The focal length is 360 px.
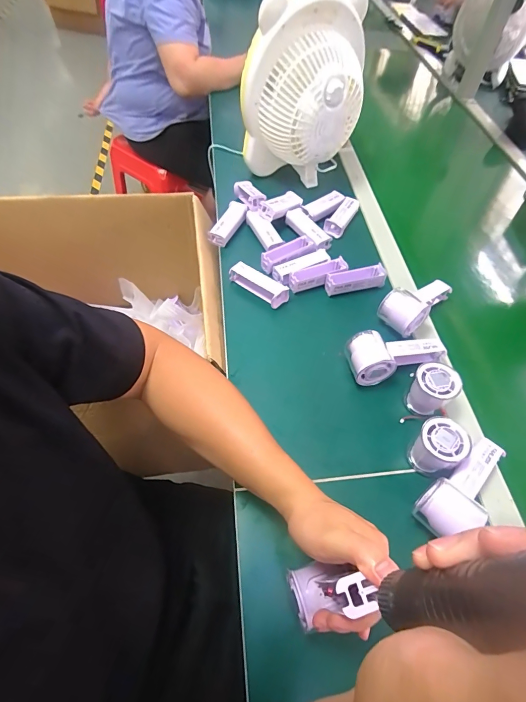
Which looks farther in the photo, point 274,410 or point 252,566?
point 274,410

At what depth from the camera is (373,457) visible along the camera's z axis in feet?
1.49

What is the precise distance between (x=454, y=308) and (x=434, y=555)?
1.15 meters

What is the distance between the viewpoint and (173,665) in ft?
1.14

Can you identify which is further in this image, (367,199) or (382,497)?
(367,199)

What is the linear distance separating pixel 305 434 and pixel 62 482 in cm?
29.0

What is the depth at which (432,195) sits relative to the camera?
134.8cm

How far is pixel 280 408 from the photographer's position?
0.51 metres

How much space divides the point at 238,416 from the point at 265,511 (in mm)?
130

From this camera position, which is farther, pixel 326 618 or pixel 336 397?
pixel 336 397

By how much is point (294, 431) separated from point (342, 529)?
0.21 metres

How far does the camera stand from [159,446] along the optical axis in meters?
0.59

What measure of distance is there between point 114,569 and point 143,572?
0.05 metres

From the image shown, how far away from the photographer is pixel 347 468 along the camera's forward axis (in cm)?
44.4

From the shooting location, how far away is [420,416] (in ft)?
1.59

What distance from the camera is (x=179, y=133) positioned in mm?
1331

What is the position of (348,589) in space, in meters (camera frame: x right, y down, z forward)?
(0.061, 0.171, 0.240)

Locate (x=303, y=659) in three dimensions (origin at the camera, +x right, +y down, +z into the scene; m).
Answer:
(0.039, 0.305, 0.325)

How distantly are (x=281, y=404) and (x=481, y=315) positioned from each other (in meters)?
0.87

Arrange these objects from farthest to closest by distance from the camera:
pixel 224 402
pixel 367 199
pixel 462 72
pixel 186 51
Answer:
pixel 462 72
pixel 186 51
pixel 367 199
pixel 224 402

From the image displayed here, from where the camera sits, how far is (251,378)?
54.8cm

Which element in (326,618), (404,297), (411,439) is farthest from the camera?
(404,297)

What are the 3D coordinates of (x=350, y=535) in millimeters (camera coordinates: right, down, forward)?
(69, 146, 268)
